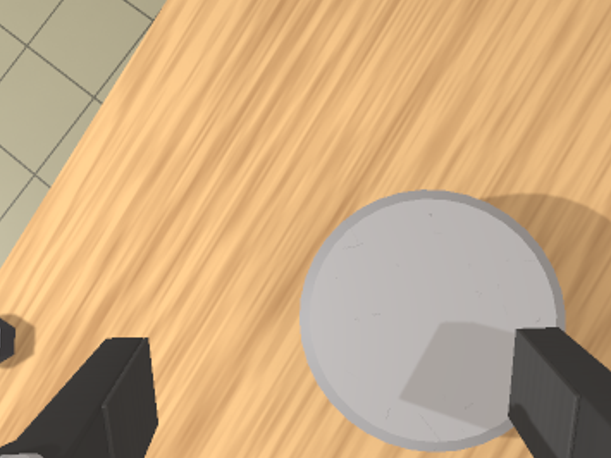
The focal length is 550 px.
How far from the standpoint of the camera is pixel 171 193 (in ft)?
0.756

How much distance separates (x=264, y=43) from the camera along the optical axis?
23.5 cm

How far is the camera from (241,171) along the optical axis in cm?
22.8

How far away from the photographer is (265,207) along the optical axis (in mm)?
224

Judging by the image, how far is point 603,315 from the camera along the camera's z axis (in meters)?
0.202

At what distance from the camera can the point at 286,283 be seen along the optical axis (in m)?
0.219

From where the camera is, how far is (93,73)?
0.246m

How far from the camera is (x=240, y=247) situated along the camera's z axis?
22.3 cm
